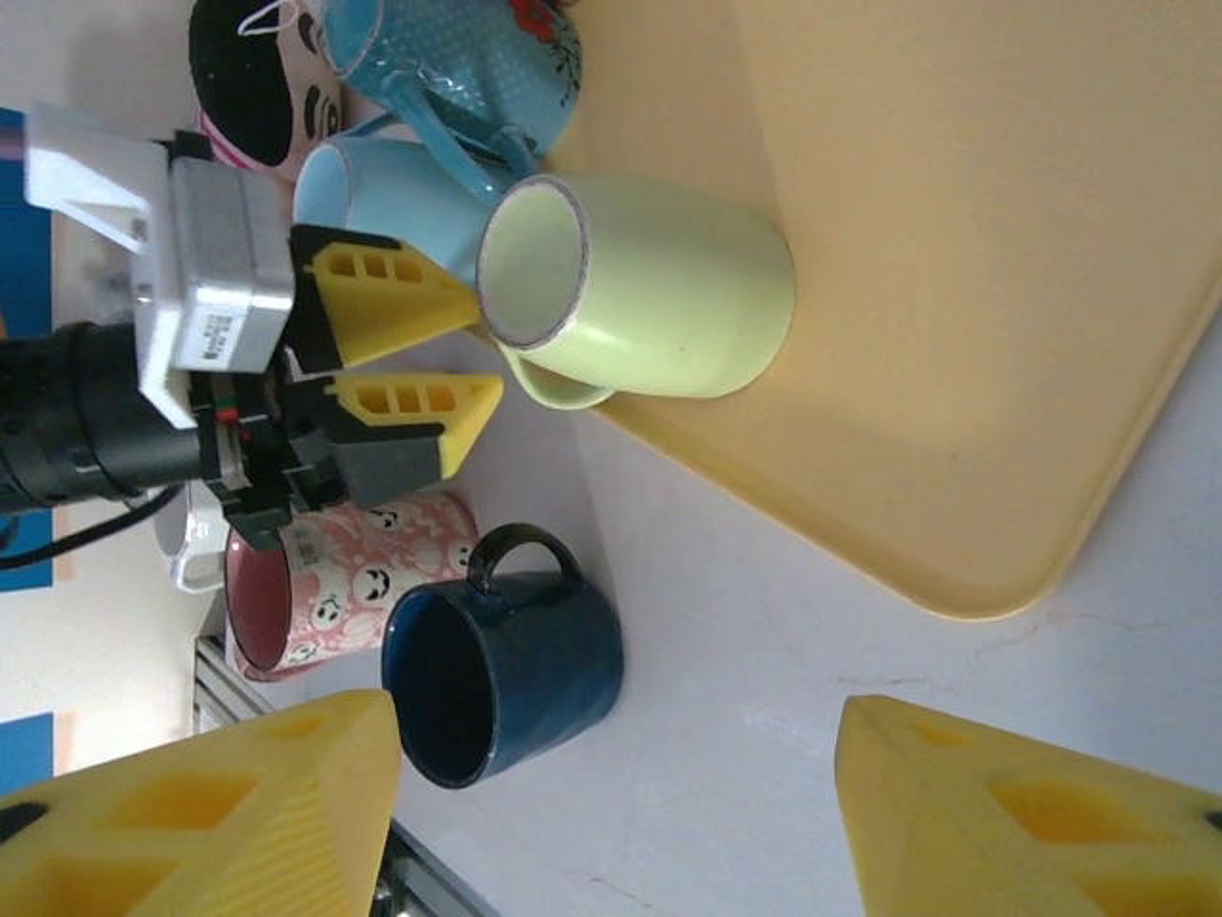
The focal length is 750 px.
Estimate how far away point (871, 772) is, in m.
0.08
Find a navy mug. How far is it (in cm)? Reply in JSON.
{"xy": [503, 663], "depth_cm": 30.9}
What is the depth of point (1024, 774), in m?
0.07
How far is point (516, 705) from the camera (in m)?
0.31
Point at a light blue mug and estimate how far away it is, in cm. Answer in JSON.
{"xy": [482, 75], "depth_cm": 34.1}
